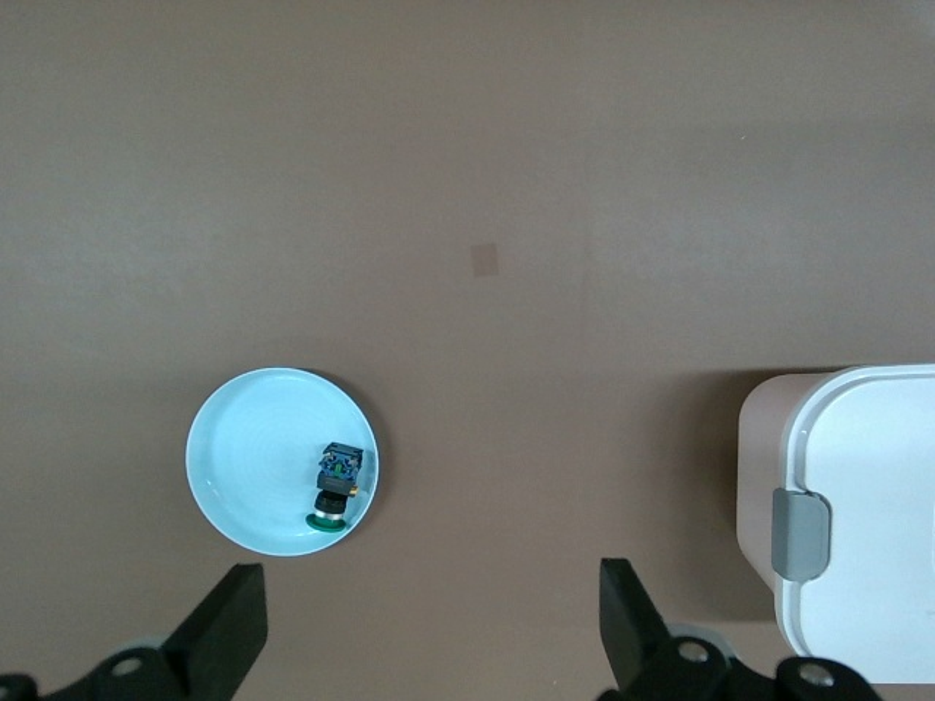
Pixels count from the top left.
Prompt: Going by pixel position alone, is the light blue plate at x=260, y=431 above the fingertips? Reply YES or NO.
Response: YES

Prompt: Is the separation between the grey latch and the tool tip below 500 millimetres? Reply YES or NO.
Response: YES

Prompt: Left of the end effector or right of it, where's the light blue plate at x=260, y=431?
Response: Left

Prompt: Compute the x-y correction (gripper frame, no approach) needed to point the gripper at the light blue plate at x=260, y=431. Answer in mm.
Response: Left by 196 millimetres, then down by 44 millimetres

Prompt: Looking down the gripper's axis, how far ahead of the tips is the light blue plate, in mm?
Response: 384 millimetres

